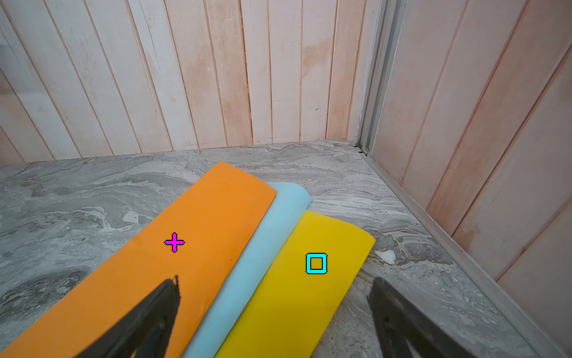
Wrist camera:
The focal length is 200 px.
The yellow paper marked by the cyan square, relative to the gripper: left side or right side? To center on the yellow paper marked by the cyan square, the arm must translate right.
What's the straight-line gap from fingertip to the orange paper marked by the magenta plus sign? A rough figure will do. The straight-line distance between the gripper tips and the orange paper marked by the magenta plus sign is 167 millimeters.
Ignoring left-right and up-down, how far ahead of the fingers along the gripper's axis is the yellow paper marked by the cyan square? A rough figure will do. The gripper's remaining advance to be level with the yellow paper marked by the cyan square is 94 millimeters.
